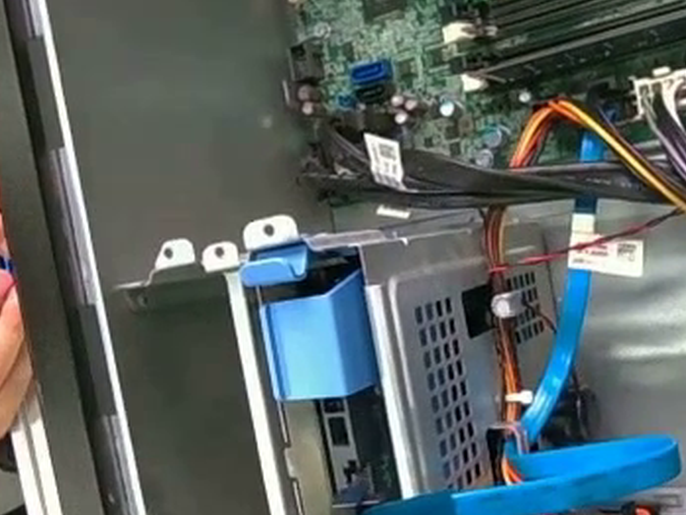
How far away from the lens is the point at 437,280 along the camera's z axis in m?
0.232

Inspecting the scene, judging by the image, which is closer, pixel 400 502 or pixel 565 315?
pixel 400 502

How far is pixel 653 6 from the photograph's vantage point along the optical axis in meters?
0.272

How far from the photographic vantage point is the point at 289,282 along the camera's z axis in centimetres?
20.6

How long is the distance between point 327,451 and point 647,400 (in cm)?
16.4

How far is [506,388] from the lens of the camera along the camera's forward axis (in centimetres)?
26.0

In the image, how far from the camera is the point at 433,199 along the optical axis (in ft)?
0.881

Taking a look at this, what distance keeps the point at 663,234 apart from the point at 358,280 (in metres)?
0.157

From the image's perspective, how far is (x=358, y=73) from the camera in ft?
1.122

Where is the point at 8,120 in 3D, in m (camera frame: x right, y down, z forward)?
(-0.093, -0.038, 0.231)

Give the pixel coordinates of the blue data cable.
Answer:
[563,474]

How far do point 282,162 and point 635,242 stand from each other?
0.511 ft

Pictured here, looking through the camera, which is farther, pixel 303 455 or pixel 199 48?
pixel 199 48

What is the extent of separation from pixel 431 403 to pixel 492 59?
5.81 inches

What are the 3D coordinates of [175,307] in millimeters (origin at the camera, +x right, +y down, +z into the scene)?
(-54, 17, 265)

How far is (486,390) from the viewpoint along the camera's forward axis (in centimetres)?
25.1

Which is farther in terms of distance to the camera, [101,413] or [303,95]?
[303,95]

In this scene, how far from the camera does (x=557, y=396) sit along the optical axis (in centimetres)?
25.7
